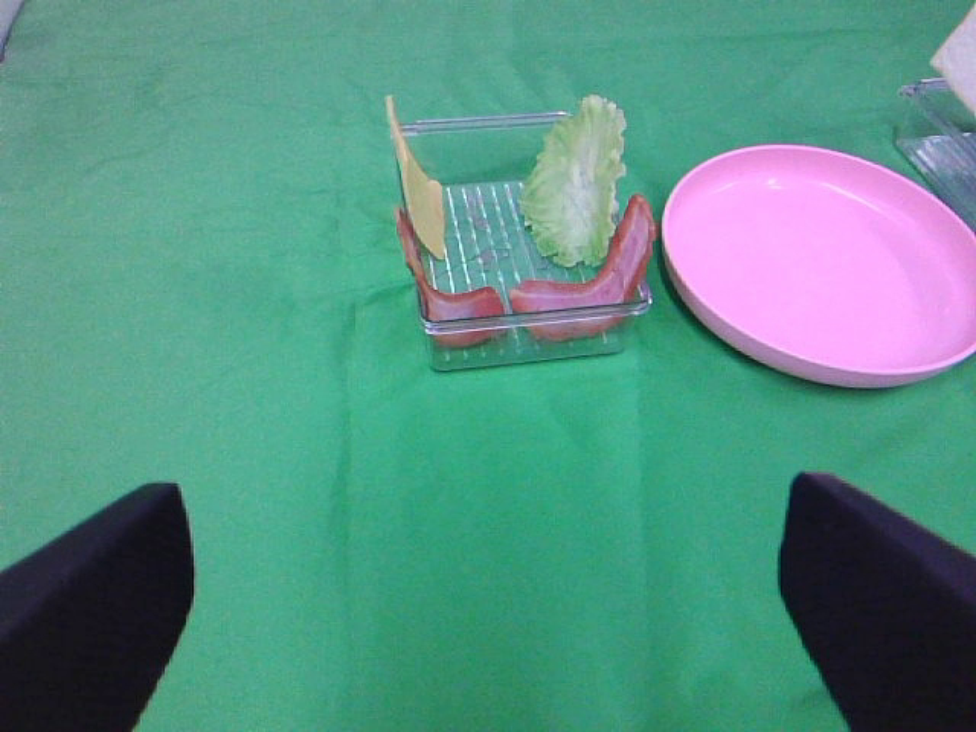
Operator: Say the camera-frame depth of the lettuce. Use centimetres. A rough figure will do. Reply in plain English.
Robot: About 49 cm from the camera.
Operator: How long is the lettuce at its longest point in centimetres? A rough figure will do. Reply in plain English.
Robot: I'd say 11 cm.
